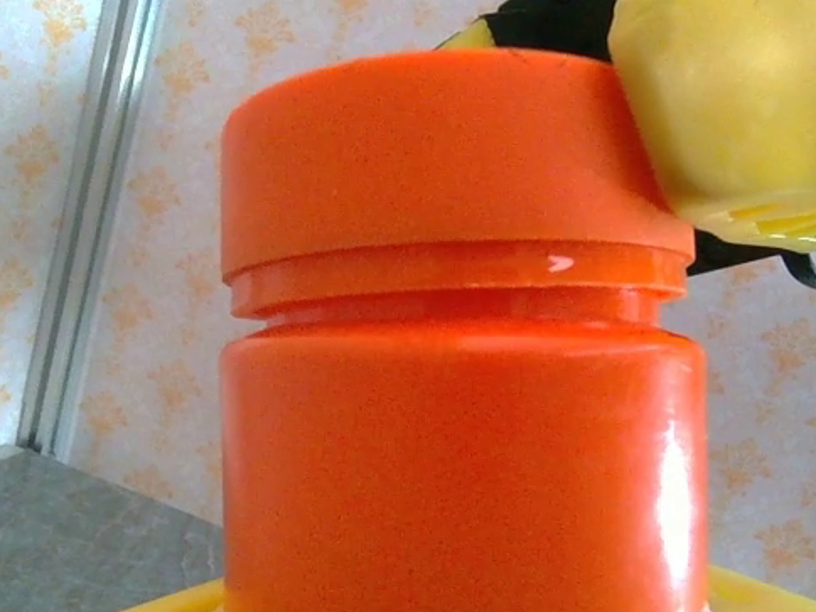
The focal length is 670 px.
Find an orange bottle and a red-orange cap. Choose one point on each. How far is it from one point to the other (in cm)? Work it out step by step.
Orange bottle: at (466, 410), depth ≈ 5.2 cm
Red-orange cap: at (413, 149), depth ≈ 5.4 cm
Difference across the image ≈ 2.1 cm
Depth difference = 5.4 - 5.2 = 0.2 cm
Distance = √(difference across the image² + depth difference²) = √(2.1² + 0.2²) = 2.1 cm
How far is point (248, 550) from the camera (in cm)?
6.0
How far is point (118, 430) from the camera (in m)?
0.716
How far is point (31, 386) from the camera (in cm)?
69.1
